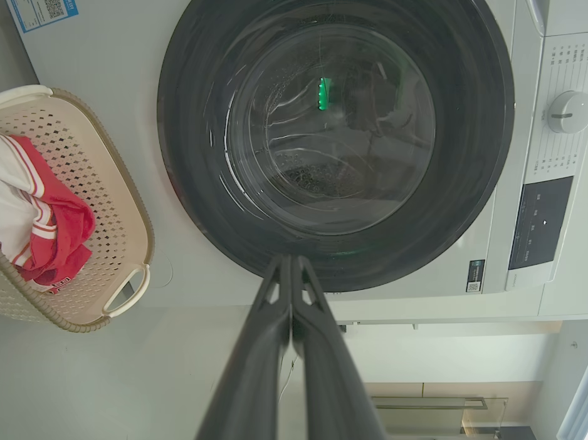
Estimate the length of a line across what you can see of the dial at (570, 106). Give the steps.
True size ≈ 5.7 cm
Opposite edges: (567, 133), (573, 90)
Size in pixels = √((573 - 567)² + (133 - 90)²) = 43 px
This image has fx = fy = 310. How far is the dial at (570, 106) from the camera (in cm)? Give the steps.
Distance = focal length × true size / size in pixels = 310 × 5.7 / 43 = 41.1 cm
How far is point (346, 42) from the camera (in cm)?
39.7
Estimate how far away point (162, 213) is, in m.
0.53
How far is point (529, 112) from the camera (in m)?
0.41
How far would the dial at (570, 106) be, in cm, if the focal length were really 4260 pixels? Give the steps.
Distance = focal length × true size / size in pixels = 4260 × 5.7 / 43 = 564.7 cm
